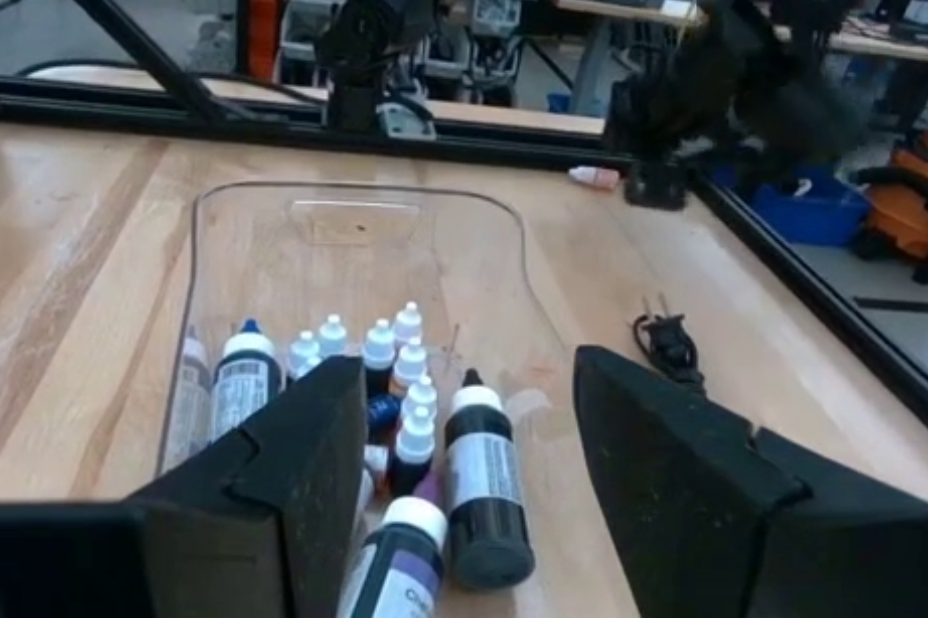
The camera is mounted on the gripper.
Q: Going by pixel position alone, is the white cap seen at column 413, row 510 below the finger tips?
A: Yes
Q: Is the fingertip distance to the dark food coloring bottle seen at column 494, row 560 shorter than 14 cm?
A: No
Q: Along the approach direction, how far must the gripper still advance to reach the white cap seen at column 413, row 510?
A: Roughly 11.2 cm
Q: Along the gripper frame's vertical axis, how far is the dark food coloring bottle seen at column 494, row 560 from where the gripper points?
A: Down: 14.2 cm
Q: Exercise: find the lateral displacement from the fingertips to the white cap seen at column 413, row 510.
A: Left: 0.9 cm
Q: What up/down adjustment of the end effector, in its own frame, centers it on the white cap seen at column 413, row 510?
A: Down: 12.7 cm
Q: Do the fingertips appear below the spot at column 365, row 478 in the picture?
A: No
